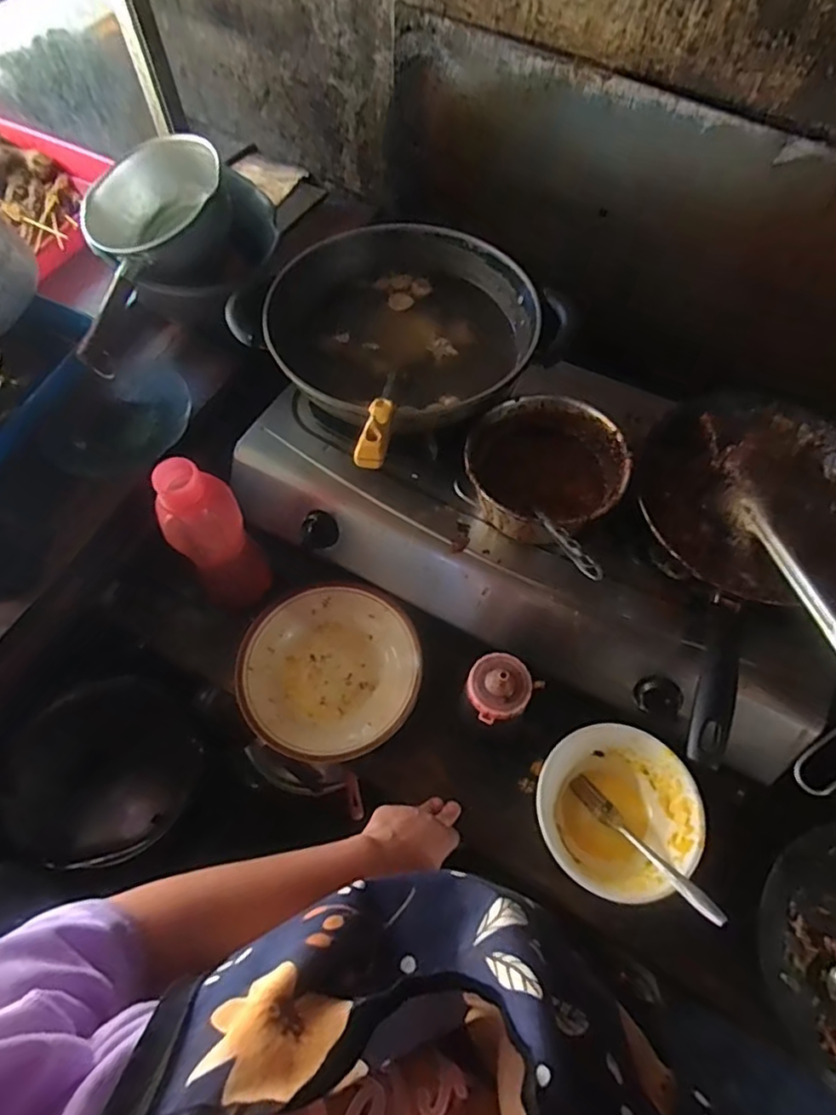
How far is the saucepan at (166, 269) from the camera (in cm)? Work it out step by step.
Edge pixels: (198, 135), (100, 376)
Physical size ≈ 32.9 cm
Size in the image = √((198 − 100)² + (376 − 135)²) = 260 px
Focal length ≈ 600 px
Depth = focal length × physical size ÷ size in the image = 600 × 32.9 ÷ 260 = 75.9 cm
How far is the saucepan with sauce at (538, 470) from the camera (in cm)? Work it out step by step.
Edge pixels: (463, 468), (632, 468)
Physical size ≈ 18.6 cm
Size in the image = 632 − 463 = 169 px
Depth = focal length × physical size ÷ size in the image = 600 × 18.6 ÷ 169 = 66.0 cm
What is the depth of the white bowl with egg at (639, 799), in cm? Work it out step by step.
Edge pixels: (618, 723), (618, 905)
Physical size ≈ 18.6 cm
Size in the image = 905 − 723 = 182 px
Depth = focal length × physical size ÷ size in the image = 600 × 18.6 ÷ 182 = 61.3 cm
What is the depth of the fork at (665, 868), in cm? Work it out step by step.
Edge pixels: (572, 779), (722, 927)
Physical size ≈ 20.8 cm
Size in the image = √((722 − 572)² + (927 − 779)²) = 211 px
Depth = focal length × physical size ÷ size in the image = 600 × 20.8 ÷ 211 = 59.1 cm
